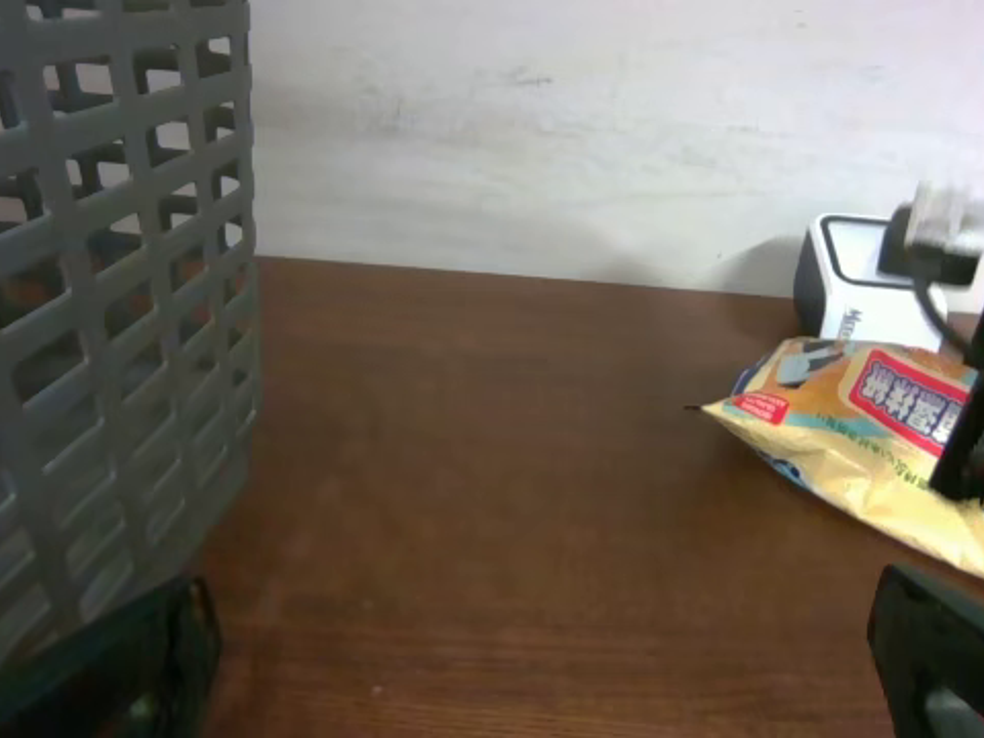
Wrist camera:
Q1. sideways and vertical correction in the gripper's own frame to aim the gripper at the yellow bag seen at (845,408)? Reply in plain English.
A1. In the gripper's own frame, pointing the fingers straight at the yellow bag seen at (845,408) calls for a shift of 16.8 cm right and 11.3 cm down.

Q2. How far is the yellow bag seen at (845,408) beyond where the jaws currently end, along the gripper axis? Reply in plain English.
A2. Along where the gripper points, the separation between its tips and the yellow bag seen at (845,408) is 25.9 cm.

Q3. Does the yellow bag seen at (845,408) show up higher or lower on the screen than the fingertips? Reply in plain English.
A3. The yellow bag seen at (845,408) is higher in the photo.

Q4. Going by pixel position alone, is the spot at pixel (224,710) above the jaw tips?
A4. No.

